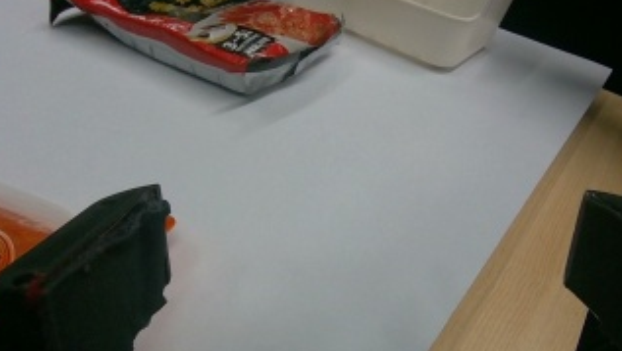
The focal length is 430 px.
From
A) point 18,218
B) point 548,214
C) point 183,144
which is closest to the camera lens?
point 18,218

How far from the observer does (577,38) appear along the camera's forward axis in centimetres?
52.1

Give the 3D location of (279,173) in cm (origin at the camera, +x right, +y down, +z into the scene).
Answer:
(-1.8, -0.1, 24.8)

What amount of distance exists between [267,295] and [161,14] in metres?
0.273

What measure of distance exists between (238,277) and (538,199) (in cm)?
22.9

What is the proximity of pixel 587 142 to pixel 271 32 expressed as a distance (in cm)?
29.9

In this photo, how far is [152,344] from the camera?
159 millimetres

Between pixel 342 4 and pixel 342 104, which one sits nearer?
pixel 342 104

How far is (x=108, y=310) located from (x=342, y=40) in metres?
0.391

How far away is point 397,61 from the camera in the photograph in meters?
0.400

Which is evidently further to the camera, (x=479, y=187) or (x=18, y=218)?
(x=479, y=187)

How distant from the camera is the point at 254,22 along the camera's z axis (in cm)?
31.4

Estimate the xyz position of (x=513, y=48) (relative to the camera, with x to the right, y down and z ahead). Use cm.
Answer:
(23.5, -14.8, 48.9)

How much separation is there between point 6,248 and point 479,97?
34.6 cm

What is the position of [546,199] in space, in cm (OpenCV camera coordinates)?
(17.2, 1.7, 30.2)

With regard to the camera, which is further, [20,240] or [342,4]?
[342,4]

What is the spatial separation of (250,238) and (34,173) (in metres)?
0.115

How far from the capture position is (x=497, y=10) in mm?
400

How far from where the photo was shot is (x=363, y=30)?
0.418 meters

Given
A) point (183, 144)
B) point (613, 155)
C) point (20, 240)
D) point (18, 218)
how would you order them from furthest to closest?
point (613, 155), point (183, 144), point (18, 218), point (20, 240)

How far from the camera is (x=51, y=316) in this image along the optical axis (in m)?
0.055

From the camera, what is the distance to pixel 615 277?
73 mm

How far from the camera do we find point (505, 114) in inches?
13.84
